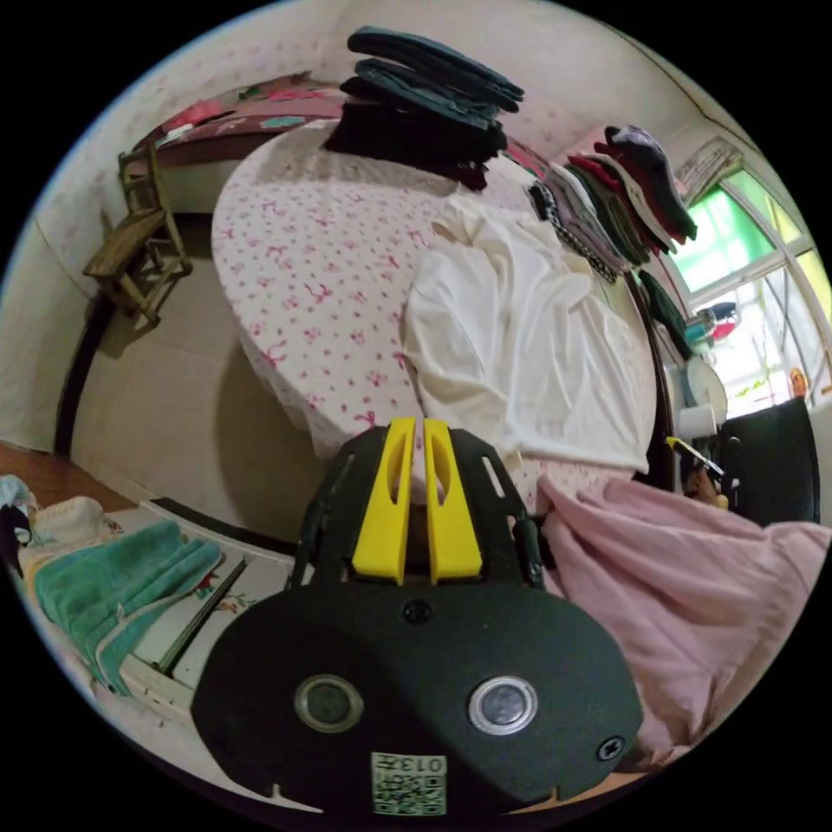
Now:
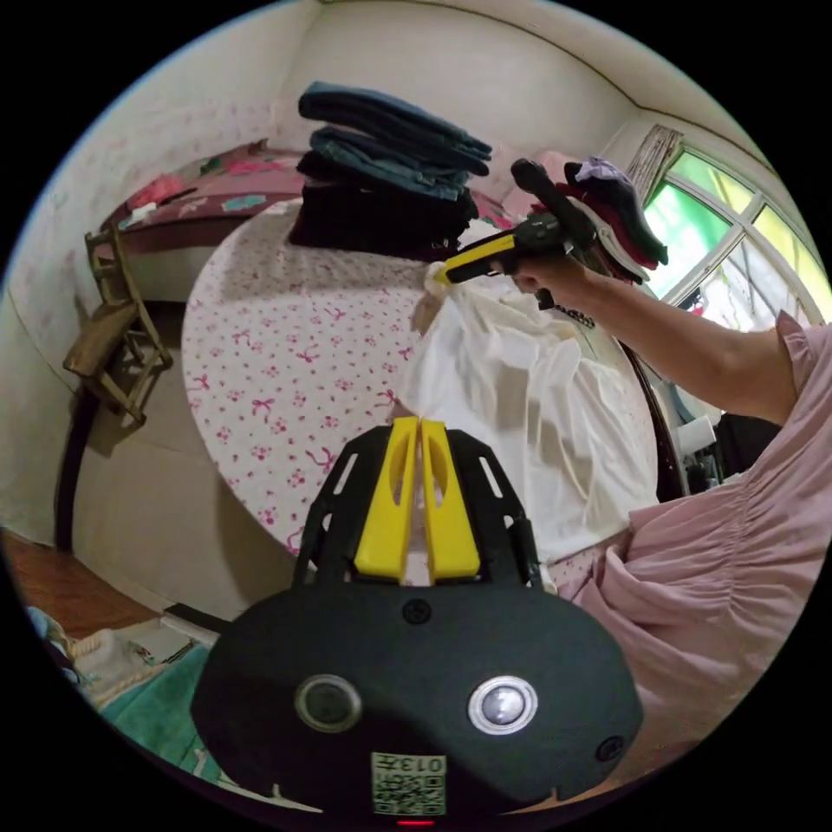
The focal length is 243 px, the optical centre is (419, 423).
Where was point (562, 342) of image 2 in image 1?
[572, 273]
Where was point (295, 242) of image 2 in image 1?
[329, 148]
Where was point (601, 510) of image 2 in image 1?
[586, 433]
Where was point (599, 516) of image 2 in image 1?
[582, 437]
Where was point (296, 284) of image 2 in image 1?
[325, 176]
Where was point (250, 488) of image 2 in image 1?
[249, 308]
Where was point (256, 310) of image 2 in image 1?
[285, 191]
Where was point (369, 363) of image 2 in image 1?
[378, 235]
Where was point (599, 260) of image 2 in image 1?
[626, 217]
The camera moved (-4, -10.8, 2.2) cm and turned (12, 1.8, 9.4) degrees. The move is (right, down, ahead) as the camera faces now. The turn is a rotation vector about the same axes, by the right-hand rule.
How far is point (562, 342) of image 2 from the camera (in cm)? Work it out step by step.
Same point in image 1: (572, 273)
Lens distortion: too large to triangulate
Depth ≈ 46.5 cm
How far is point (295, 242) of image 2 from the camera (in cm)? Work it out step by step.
Same point in image 1: (329, 148)
Lens distortion: too large to triangulate
Depth ≈ 34.8 cm
